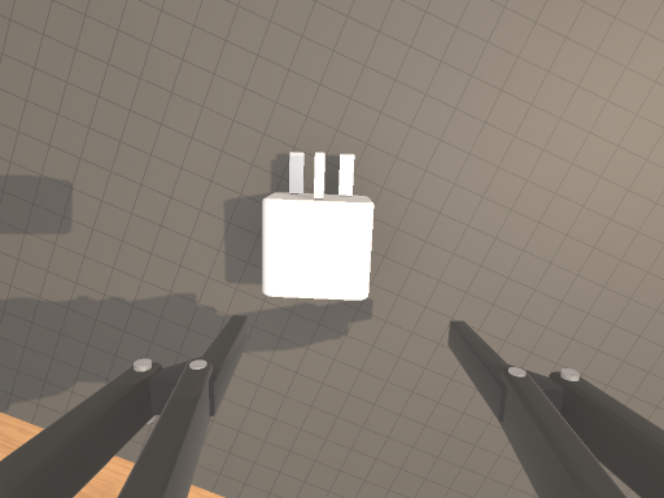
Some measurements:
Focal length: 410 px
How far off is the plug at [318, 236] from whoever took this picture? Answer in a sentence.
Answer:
The plug at [318, 236] lies at roughly 16.0 cm from the camera.
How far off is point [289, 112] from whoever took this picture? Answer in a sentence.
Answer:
Point [289, 112] lies at roughly 18.2 cm from the camera.
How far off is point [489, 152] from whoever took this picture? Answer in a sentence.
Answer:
Point [489, 152] lies at roughly 18.4 cm from the camera.
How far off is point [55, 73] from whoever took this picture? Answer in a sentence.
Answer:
Point [55, 73] lies at roughly 18.0 cm from the camera.
